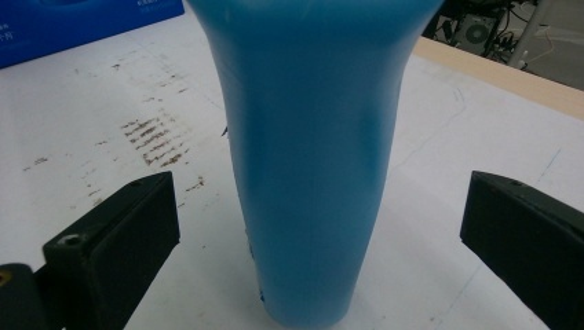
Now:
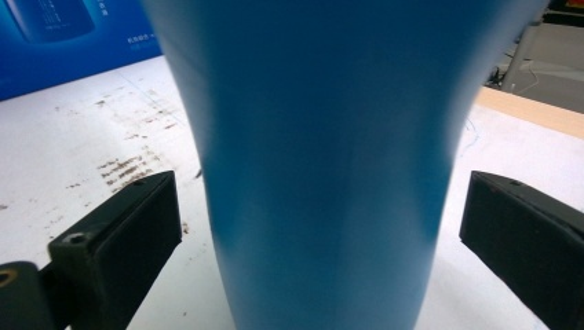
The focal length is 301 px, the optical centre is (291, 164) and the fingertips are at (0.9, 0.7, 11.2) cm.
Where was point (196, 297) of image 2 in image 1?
[214, 234]
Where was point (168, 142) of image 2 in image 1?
[182, 105]
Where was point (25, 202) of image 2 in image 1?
[62, 156]
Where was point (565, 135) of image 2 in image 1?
[547, 108]
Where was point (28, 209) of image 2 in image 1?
[65, 162]
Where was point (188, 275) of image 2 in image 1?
[205, 218]
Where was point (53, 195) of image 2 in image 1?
[85, 151]
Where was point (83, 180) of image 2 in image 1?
[109, 138]
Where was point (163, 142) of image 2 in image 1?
[177, 105]
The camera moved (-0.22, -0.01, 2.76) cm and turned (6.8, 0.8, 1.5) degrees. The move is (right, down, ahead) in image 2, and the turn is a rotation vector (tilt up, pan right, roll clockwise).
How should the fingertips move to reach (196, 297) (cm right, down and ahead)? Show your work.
Same point in image 1: (214, 234)
Lens distortion: small, but the point shifts too little to triangulate reliably
Estimated depth ≈ 14.5 cm
Right of the camera = (x - centre x) × depth / focal length = (196 - 291) × 14.5 / 301 = -4.6 cm
Down from the camera = (y - centre y) × depth / focal length = (297 - 164) × 14.5 / 301 = 6.4 cm
From the fingertips = (right, down, depth) - fingertips = (-4.6, 6.4, 14.5) - (0.9, 0.7, 11.2) = (-5.5, 5.7, 3.3) cm
If I closed now, would that point be between the fingertips? no
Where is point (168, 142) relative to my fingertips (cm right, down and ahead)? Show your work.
Same point in image 1: (182, 105)
Lens distortion: small
Without the rotation = (182, 105) rotated by (-6.8, -0.8, -1.5) degrees = (178, 144)
Shift in x = 178 - 168 = 10 px
Pixels from centre = 178 - 291 = -113 px
Depth = (focal length × move right - pixels from centre × move ahead) / shift = (301 × (-0.22) - (-113) × 2.76) / 10 = (-66.22 - (-311.88)) / 10 = 245.66 / 10 = 24.6 cm
Right of the camera = (x - centre x) × depth / focal length = (168 - 291) × 24.6 / 301 = -10.1 cm
Down from the camera = (y - centre y) × depth / focal length = (142 - 164) × 24.6 / 301 = -1.8 cm
From the fingertips = (right, down, depth) - fingertips = (-10.1, -1.8, 24.6) - (0.9, 0.7, 11.2) = (-11.0, -2.5, 13.4) cm
If I closed now, would that point be between the fingertips? no
